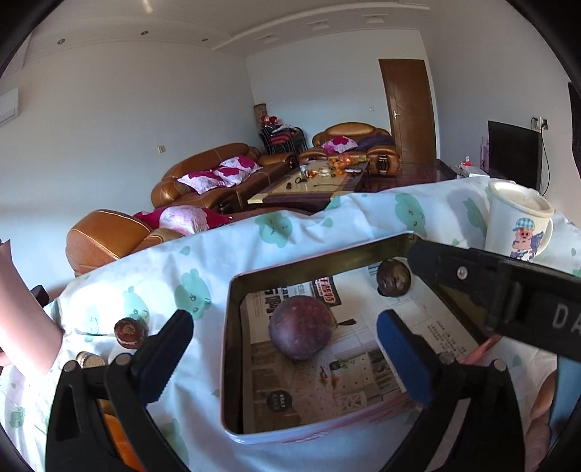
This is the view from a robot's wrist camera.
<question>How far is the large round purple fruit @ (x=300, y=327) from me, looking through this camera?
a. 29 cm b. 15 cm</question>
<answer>b</answer>
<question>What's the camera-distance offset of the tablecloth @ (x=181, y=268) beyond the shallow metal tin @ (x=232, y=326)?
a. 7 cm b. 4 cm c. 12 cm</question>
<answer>a</answer>
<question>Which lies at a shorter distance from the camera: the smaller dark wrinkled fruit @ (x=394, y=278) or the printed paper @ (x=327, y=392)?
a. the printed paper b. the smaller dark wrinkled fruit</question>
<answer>a</answer>
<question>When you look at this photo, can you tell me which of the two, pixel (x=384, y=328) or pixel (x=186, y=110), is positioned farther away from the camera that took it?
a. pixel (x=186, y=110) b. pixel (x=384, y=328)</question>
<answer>a</answer>
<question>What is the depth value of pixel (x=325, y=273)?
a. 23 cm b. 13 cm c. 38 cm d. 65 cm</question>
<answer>a</answer>
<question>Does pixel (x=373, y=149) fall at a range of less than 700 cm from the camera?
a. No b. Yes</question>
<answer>b</answer>
